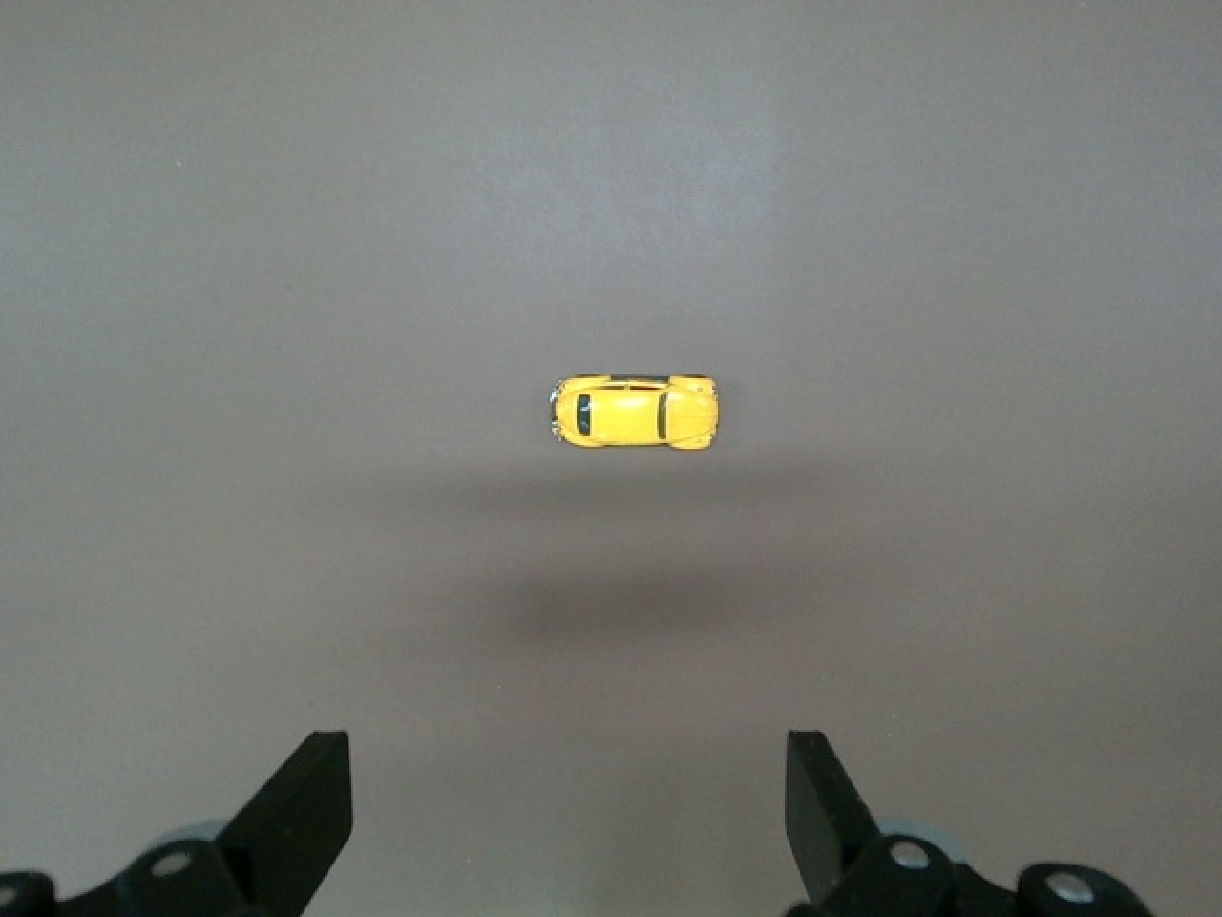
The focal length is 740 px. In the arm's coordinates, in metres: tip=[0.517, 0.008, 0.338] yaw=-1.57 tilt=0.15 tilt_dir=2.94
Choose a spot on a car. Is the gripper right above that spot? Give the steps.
Car: at (600, 411)
Where the gripper would land: (615, 447)
Gap right in the picture ≈ -0.009 m
Gap up in the picture ≈ 0.026 m
Picture right, in the arm's axes = (cos(yaw), sin(yaw)) = (cos(-1.57), sin(-1.57)) = (0.001, -1.000)
Picture up, in the arm's axes = (-sin(yaw), cos(yaw)) = (1.000, 0.001)
Move = gap right · picture right + gap up · picture up = -0.009 · (0.001, -1.000) + 0.026 · (1.000, 0.001) = (0.026, 0.009) m
Goal = tip + move = (0.517, 0.008) + (0.026, 0.009) = (0.543, 0.017) m
Length of the move = √(0.026² + 0.009²) = 0.028 m
Lined up (within 0.02 m)? 0.028 ≥ 0.02, so no
